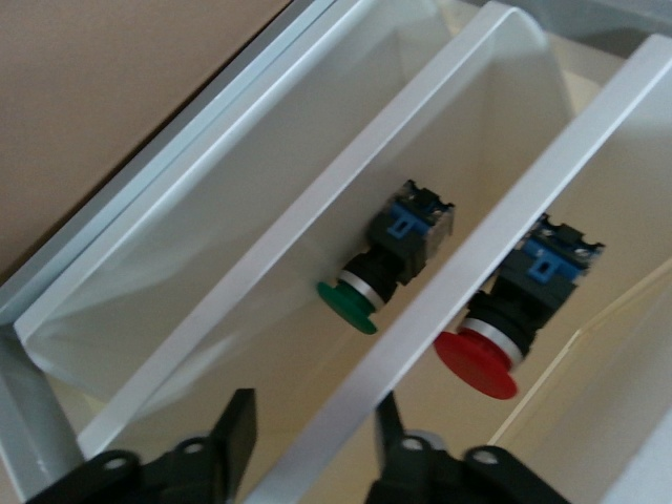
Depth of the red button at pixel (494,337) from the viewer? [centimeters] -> 17.5 cm
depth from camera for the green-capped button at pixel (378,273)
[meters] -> 0.199 m
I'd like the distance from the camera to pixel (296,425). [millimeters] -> 262 mm
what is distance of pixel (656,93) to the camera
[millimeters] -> 172 mm
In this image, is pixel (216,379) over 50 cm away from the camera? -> no
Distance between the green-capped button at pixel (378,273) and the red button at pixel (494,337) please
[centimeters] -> 6.0 cm
